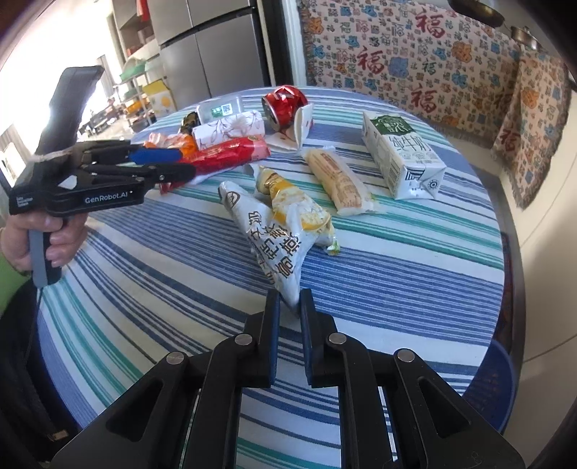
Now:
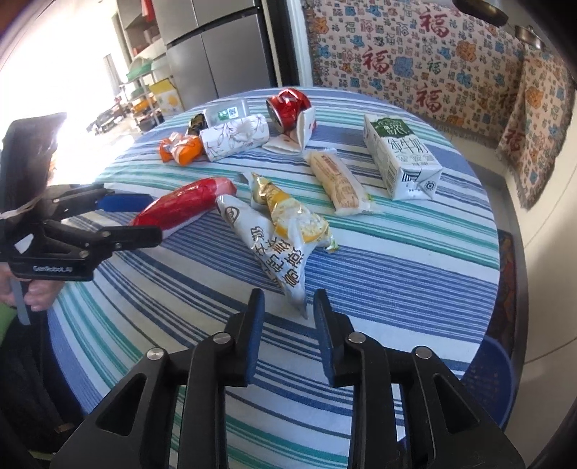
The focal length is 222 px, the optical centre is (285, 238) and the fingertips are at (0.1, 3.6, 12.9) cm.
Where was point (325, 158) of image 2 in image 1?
[325, 155]
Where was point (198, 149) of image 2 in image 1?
[191, 146]
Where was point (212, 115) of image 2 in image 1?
[205, 113]
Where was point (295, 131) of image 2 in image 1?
[291, 129]
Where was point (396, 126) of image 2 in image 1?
[396, 124]
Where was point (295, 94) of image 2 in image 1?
[291, 91]
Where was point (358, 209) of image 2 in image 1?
[361, 208]
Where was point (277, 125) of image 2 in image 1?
[273, 123]
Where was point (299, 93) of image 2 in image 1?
[296, 90]
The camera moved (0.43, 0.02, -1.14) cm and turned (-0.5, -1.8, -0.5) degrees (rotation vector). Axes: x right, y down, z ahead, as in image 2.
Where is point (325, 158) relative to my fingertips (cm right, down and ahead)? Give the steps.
Match in image 1: (325, 155)
Lens distortion: small
Corrected for the turn = (325, 155) rotated by (0.5, 1.8, 0.5) degrees = (333, 153)
Shift in x = 333 − 325 = 8 px, too small to triangulate
Depth ≈ 19.6 cm
Right of the camera ≈ 3.8 cm
Down from the camera ≈ -7.5 cm
Offset = (right, down, depth) − fingertips = (3.8, -7.5, 19.6) − (0.1, 3.6, 12.9) = (3.7, -11.1, 6.7) cm
Between the fingers? no
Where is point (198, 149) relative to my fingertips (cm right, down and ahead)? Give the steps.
Match in image 1: (191, 146)
Lens distortion: too large to triangulate
Depth ≈ 23.5 cm
Right of the camera ≈ -10.3 cm
Down from the camera ≈ -10.6 cm
Offset = (right, down, depth) − fingertips = (-10.3, -10.6, 23.5) − (0.1, 3.6, 12.9) = (-10.4, -14.2, 10.6) cm
Between the fingers? no
